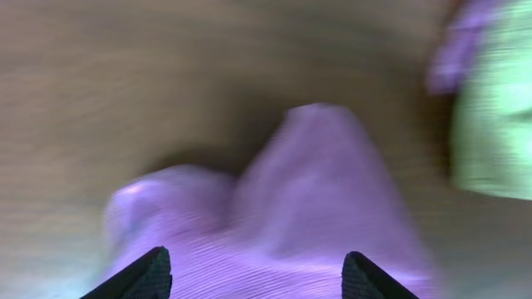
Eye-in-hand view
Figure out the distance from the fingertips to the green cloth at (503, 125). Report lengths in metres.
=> approximately 0.201 metres
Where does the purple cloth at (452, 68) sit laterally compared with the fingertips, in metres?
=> 0.145 metres right
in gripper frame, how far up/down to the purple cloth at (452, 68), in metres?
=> 0.045 metres up
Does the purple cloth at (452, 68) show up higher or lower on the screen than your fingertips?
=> higher
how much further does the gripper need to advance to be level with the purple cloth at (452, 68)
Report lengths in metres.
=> approximately 0.159 metres
